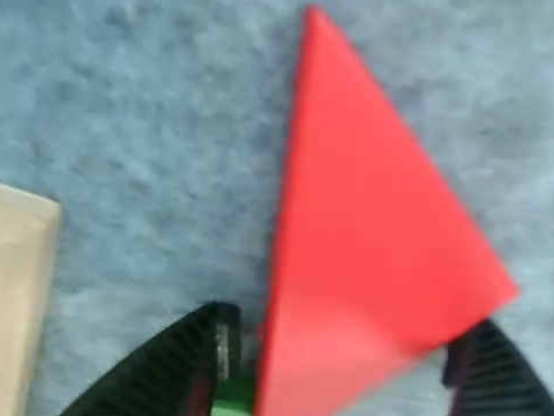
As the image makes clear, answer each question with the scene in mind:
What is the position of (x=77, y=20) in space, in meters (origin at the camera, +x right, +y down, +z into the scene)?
(-0.033, -0.031, 0.086)

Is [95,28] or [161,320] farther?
[161,320]

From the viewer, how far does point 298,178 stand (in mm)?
90

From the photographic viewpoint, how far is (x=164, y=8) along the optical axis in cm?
8.4

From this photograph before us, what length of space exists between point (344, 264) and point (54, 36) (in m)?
0.064

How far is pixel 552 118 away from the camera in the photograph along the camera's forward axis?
0.089 m

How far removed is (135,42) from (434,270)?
0.067 m

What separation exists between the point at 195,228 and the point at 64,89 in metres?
0.035

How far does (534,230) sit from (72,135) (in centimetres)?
8.9

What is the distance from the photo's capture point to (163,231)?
0.345 feet

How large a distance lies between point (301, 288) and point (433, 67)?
4.6cm

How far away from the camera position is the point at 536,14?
81 mm

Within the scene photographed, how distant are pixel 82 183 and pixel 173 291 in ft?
0.098

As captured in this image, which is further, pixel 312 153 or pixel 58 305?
pixel 58 305

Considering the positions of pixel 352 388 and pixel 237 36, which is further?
pixel 352 388

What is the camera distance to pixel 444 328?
0.340ft

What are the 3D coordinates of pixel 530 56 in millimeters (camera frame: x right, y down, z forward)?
(41, -24, 84)

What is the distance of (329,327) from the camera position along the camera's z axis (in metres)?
0.103

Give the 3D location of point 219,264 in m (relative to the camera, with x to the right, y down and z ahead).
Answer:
(-0.012, 0.012, 0.108)

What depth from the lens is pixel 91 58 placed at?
0.089 m

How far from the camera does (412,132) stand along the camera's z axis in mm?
90
